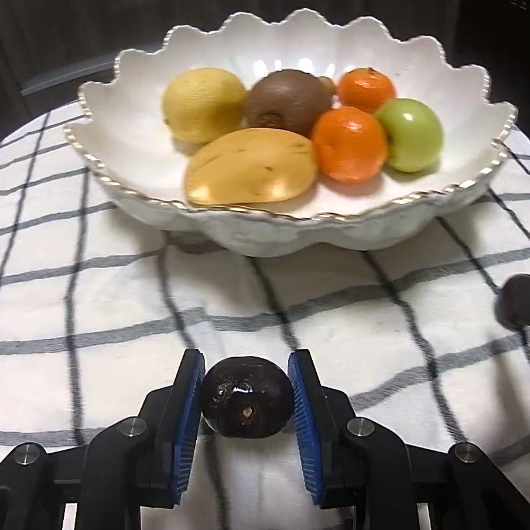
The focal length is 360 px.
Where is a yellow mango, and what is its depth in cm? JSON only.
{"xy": [252, 167], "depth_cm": 18.4}
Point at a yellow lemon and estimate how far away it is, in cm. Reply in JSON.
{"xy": [204, 103], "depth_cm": 21.4}
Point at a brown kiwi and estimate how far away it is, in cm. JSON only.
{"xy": [289, 101], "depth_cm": 20.5}
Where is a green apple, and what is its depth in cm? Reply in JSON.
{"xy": [411, 134], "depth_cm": 18.8}
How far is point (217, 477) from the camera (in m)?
0.126
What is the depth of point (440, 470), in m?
0.063
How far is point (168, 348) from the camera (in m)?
0.166
